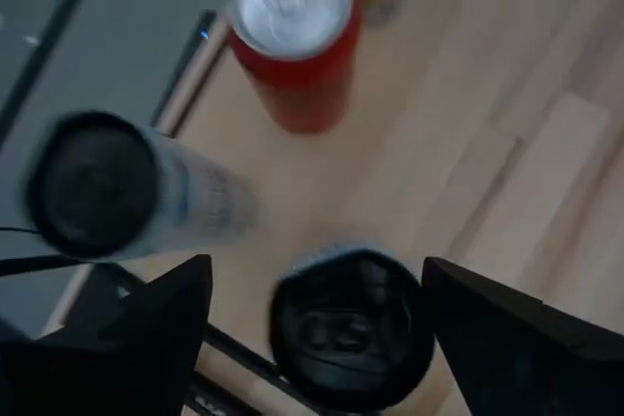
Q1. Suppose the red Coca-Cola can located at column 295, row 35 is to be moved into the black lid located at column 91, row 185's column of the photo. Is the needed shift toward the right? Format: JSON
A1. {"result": "no"}

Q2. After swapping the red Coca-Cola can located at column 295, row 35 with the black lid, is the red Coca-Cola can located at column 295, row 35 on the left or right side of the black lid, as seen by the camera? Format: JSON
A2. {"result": "left"}

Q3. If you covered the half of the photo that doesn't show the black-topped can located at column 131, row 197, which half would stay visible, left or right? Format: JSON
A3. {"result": "left"}

